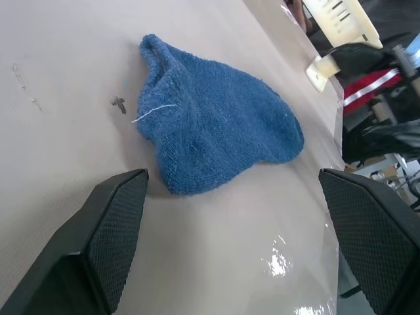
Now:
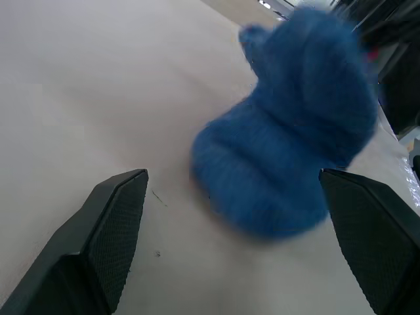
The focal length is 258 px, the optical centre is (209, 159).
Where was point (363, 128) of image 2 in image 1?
moved
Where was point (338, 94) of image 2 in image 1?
moved
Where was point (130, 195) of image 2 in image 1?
on the gripper
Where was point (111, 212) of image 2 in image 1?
on the gripper
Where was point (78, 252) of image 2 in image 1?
on the gripper
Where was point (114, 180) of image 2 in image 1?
on the gripper
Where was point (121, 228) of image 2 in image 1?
on the gripper
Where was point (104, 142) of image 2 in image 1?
out of view
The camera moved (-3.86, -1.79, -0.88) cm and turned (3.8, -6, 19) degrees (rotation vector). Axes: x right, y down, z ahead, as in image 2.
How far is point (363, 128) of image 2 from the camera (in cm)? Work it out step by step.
Same point in image 1: it moved, so can't triangulate
Estimated depth ≈ 10.4 cm
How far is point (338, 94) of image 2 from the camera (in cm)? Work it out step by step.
Same point in image 1: it moved, so can't triangulate
Estimated depth ≈ 9.7 cm
